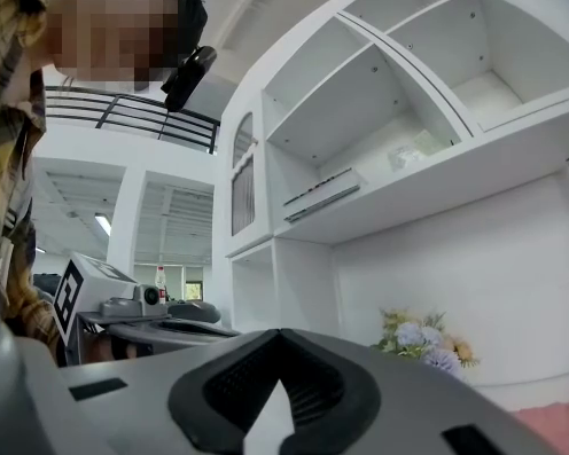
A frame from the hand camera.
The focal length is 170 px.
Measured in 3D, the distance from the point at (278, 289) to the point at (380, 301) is 28 centimeters.
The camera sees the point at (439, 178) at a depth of 20 centimeters.
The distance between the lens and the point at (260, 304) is 61 centimeters.
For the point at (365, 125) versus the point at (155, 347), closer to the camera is the point at (155, 347).
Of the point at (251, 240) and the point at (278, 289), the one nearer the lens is the point at (278, 289).
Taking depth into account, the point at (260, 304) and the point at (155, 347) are 57 centimeters apart.
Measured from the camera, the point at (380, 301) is 41 centimeters away.
